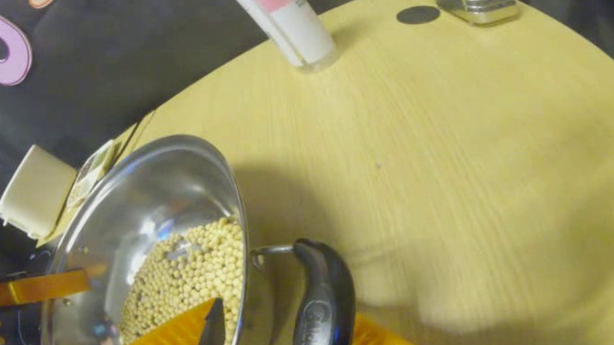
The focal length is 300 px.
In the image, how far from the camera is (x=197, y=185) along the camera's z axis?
23.6cm

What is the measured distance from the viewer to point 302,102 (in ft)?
0.975

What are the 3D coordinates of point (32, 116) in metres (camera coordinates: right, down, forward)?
(-0.668, -0.172, 0.472)

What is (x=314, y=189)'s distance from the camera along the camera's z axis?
223 millimetres

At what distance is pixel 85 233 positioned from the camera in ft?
0.784

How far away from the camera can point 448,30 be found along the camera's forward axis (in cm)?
25.7

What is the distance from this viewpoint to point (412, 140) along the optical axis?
20.7 centimetres

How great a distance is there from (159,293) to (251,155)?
6.88 inches

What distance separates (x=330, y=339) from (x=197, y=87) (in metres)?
0.509

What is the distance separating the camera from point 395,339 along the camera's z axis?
9.6 centimetres

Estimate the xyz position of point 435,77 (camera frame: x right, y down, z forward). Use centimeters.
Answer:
(11.6, -9.4, 23.0)

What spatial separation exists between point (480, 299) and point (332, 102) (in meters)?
0.225

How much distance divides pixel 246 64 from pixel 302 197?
0.317 metres

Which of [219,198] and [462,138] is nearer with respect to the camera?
[462,138]

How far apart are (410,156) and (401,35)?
190 mm

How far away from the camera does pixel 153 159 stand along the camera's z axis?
23.5cm

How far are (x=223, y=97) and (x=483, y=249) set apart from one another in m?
0.378

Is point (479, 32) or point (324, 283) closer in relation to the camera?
point (324, 283)

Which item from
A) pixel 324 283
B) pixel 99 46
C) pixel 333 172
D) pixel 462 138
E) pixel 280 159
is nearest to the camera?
pixel 324 283

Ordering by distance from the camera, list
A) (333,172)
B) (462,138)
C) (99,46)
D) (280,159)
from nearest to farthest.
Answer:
(462,138) < (333,172) < (280,159) < (99,46)

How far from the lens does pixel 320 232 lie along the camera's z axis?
0.198m

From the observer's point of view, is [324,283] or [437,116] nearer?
[324,283]

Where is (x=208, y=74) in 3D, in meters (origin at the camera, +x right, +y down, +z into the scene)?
(-0.178, -0.210, 0.496)
